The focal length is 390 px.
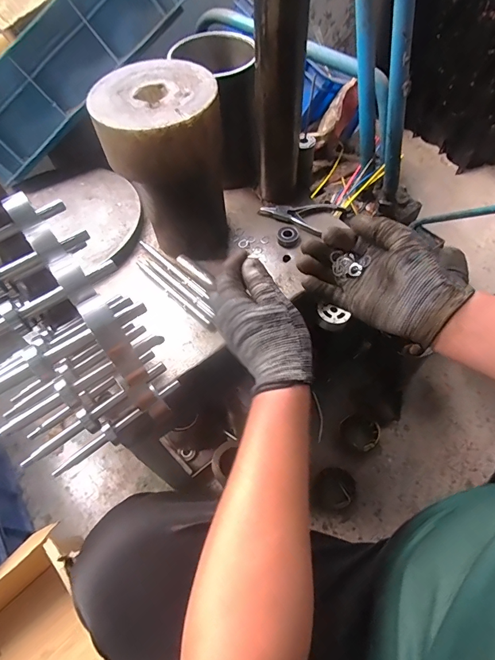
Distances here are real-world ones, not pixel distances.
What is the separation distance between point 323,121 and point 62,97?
491mm

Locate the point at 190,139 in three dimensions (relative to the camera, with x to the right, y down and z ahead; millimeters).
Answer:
(-62, -209, 426)

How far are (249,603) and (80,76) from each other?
74.4 centimetres

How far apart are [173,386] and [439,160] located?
4.572 ft

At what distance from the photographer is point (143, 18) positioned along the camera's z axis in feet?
2.02

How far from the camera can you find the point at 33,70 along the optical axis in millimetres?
592

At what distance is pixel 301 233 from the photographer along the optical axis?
23.98 inches

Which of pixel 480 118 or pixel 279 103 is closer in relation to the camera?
pixel 279 103

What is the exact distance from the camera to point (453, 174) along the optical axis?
1.30m

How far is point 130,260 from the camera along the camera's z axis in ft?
1.95

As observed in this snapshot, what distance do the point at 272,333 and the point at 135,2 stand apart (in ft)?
1.96

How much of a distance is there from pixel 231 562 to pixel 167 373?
24.8 centimetres

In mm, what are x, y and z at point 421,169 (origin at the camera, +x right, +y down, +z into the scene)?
(601, -553, 1337)

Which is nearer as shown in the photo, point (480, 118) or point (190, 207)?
point (190, 207)

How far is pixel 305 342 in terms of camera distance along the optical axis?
1.206ft

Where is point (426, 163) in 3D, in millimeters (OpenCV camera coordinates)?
(645, -601, 1398)

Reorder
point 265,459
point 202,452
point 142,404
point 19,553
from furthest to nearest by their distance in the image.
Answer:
point 202,452
point 19,553
point 142,404
point 265,459

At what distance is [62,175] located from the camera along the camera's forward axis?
2.630ft

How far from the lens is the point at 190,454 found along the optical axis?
865mm

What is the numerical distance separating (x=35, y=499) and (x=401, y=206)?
975mm

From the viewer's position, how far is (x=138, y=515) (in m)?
0.37

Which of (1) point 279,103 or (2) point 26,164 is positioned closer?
(1) point 279,103

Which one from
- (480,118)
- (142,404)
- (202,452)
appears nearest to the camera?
(142,404)
